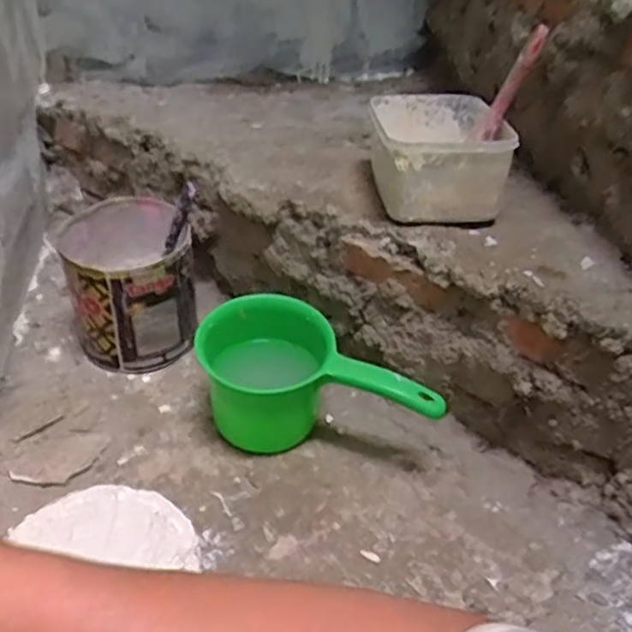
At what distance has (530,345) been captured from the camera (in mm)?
609

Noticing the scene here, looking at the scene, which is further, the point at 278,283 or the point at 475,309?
the point at 278,283

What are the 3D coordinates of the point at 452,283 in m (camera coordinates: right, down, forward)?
(0.129, -0.030, 0.631)

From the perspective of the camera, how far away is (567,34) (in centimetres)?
65.9

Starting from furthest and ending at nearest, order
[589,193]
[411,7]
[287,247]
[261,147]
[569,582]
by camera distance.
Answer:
[411,7] > [261,147] > [287,247] > [589,193] > [569,582]

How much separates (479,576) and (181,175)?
561 mm

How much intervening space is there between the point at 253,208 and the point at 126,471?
12.40 inches

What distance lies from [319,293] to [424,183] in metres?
0.183

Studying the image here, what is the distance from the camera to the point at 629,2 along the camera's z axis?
1.879 feet

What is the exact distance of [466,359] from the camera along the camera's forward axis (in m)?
0.659

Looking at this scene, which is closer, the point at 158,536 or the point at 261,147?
the point at 158,536

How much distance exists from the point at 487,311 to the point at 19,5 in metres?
0.736

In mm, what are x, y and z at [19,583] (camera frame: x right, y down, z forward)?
(-120, 108, 271)

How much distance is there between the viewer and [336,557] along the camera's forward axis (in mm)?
612

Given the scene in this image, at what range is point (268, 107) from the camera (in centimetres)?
97.1

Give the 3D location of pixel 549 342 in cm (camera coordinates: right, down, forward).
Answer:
(20.7, 2.3, 59.3)

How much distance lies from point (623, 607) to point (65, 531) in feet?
1.654

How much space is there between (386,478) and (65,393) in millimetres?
369

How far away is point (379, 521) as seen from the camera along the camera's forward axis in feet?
2.117

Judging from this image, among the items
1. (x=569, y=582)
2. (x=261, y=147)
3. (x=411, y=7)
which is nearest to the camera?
(x=569, y=582)

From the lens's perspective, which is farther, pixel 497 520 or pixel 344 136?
pixel 344 136

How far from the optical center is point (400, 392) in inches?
24.74

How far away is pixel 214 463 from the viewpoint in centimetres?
68.9
